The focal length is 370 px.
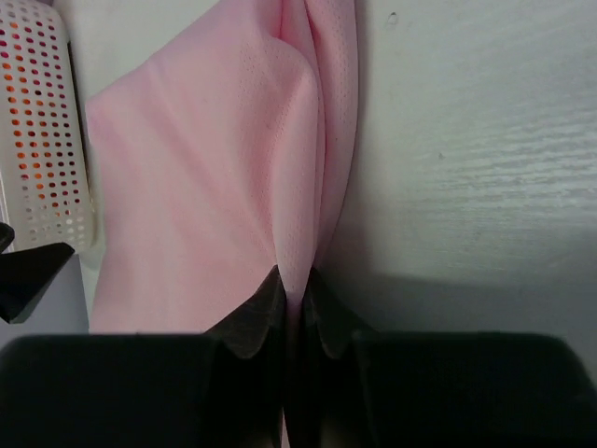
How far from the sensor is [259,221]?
152mm

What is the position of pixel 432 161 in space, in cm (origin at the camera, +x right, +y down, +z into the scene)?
(3.8, -1.7, 10.2)

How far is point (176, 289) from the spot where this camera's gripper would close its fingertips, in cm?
9.8

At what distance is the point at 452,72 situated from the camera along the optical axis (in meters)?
0.094

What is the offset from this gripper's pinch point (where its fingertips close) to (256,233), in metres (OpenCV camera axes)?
(-0.014, -0.014, 0.009)

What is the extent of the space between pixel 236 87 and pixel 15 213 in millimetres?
370

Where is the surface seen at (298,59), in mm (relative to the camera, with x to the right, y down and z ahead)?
(0, -55, 122)

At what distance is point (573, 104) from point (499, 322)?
54 millimetres

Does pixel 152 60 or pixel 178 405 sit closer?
pixel 178 405

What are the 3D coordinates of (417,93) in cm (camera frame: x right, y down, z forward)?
(3.4, -3.6, 10.2)

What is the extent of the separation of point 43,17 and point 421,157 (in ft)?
1.620

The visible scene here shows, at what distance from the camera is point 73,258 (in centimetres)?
61.9

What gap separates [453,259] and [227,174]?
0.338ft

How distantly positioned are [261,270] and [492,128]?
4.11 inches

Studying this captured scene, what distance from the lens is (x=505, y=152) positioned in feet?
0.285

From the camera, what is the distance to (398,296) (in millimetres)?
116

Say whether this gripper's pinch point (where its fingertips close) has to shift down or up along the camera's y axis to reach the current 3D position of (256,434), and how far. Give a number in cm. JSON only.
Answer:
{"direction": "down", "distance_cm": 1.9}

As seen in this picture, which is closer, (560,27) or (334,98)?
(560,27)

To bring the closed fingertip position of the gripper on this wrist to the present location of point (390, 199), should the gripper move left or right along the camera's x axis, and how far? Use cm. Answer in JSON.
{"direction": "right", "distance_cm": 3.2}

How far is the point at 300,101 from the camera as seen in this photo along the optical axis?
123 millimetres

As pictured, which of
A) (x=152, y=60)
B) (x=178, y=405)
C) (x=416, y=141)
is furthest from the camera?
(x=152, y=60)

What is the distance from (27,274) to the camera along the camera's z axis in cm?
31.3

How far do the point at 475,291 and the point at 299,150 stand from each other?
68 mm

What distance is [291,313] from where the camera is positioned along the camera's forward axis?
0.112 metres

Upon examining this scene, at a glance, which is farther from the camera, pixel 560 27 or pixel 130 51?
pixel 130 51

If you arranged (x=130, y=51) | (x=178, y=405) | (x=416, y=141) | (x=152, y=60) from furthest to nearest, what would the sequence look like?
(x=130, y=51) > (x=152, y=60) > (x=416, y=141) > (x=178, y=405)

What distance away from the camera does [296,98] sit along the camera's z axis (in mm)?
125
